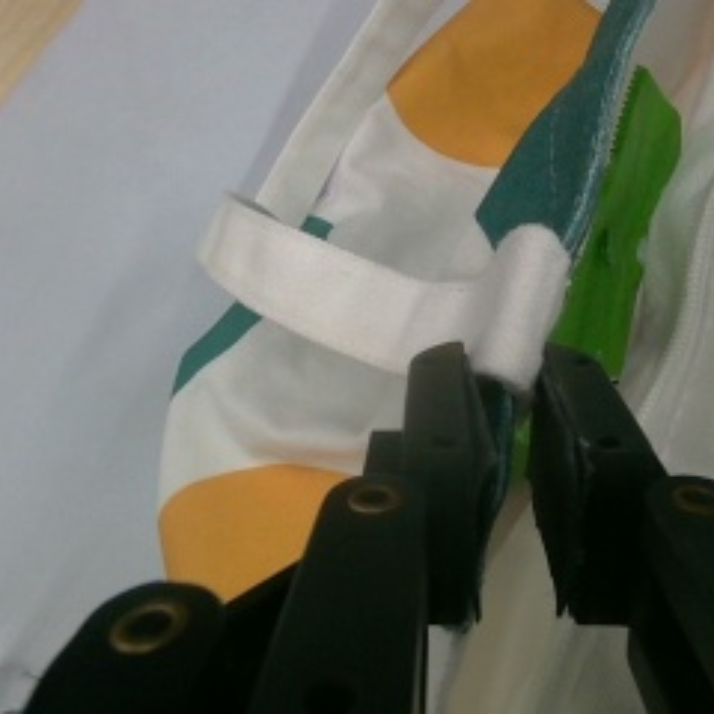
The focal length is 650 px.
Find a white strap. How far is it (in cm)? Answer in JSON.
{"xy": [319, 141], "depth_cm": 30.1}
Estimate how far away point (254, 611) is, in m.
0.065
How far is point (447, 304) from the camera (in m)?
0.128
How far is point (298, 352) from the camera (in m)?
0.228
